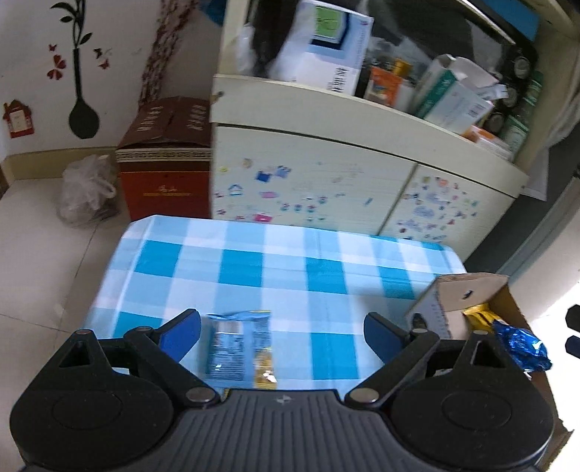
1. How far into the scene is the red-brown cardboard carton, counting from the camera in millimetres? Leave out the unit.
493
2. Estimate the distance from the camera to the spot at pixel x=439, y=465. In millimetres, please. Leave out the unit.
33
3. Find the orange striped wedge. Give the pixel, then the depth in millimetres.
no orange striped wedge visible
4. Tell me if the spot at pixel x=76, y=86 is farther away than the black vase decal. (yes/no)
no
